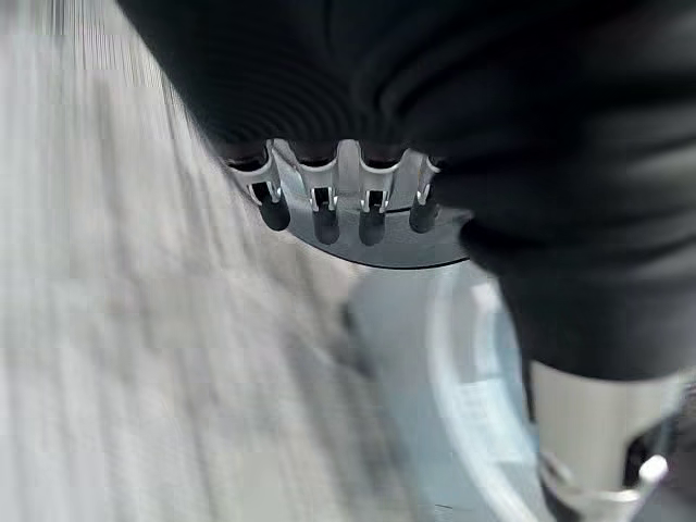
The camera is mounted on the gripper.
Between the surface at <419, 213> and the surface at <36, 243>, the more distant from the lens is the surface at <36, 243>.
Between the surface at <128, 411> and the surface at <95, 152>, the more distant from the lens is the surface at <95, 152>.
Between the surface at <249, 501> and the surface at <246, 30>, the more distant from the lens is the surface at <249, 501>.
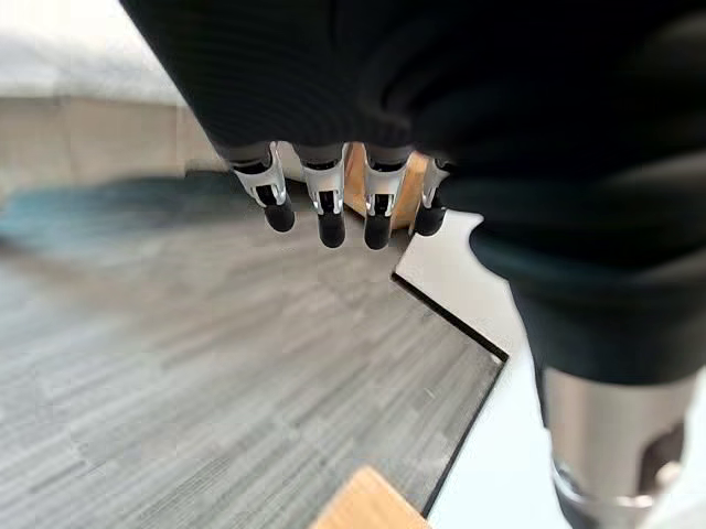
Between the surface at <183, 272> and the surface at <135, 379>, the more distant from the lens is the surface at <183, 272>.
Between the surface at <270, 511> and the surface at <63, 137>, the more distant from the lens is the surface at <63, 137>.
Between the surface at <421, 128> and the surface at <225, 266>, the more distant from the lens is the surface at <225, 266>.
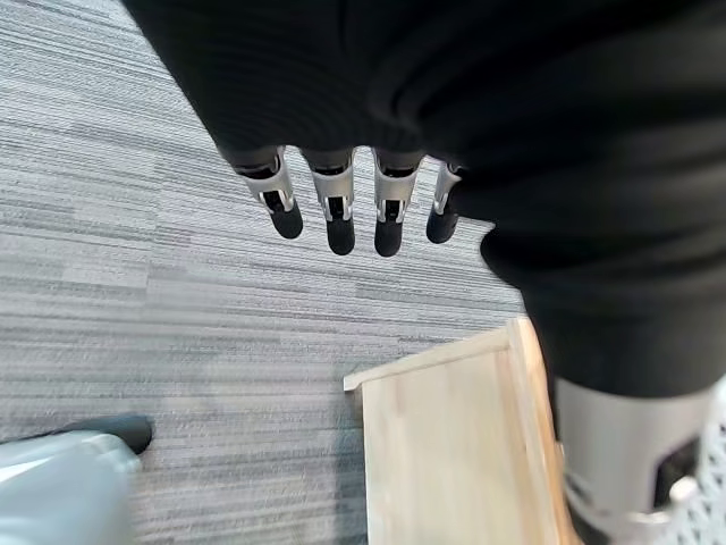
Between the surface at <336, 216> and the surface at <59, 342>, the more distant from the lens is the surface at <59, 342>.
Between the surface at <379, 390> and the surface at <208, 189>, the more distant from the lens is the surface at <208, 189>.
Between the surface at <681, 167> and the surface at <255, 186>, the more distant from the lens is the surface at <255, 186>.
